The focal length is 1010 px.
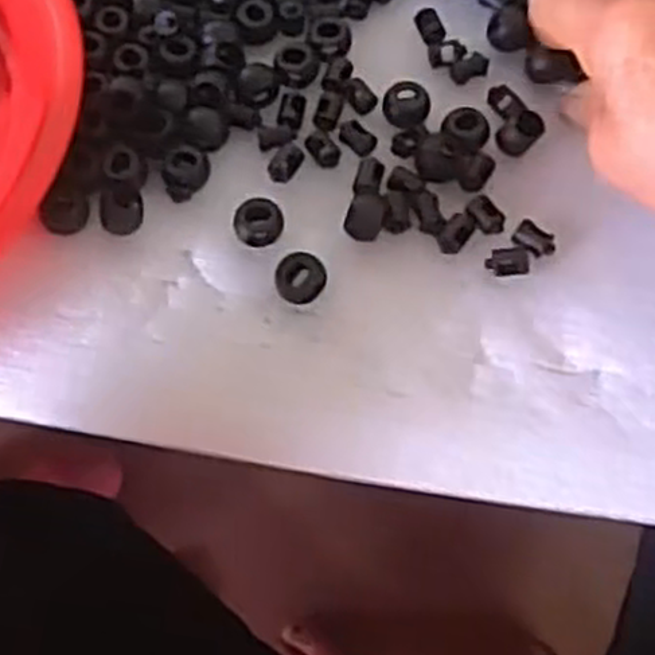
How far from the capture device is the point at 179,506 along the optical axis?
1.055 metres

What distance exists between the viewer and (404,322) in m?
0.350

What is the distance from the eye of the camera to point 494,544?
3.619 ft

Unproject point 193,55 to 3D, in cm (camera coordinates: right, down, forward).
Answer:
(-5.2, -10.5, 38.1)

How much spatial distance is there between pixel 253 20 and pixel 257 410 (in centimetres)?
15.5

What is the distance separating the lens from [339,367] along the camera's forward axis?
34.5 centimetres

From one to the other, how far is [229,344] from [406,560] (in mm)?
802

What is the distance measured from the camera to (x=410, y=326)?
0.349m

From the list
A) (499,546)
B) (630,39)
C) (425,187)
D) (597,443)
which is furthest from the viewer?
(499,546)

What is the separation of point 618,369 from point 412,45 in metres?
0.147

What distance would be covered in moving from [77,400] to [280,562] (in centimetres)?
77.6

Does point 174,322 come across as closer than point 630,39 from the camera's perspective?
No

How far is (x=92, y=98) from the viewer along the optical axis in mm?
374

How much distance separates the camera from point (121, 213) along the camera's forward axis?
35.5 cm

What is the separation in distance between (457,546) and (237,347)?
80.8 centimetres

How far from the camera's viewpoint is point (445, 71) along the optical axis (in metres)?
0.388

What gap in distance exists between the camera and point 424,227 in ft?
1.171

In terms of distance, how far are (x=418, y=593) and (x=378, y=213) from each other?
82.0cm

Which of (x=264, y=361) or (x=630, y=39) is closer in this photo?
(x=630, y=39)

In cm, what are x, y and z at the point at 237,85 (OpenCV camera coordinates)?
(-3.4, -9.2, 37.5)

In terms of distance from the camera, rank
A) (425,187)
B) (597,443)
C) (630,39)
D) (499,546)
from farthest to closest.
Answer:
(499,546)
(425,187)
(597,443)
(630,39)

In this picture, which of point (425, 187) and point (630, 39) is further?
point (425, 187)

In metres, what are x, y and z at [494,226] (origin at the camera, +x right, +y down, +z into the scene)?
(0.058, -0.036, 0.358)
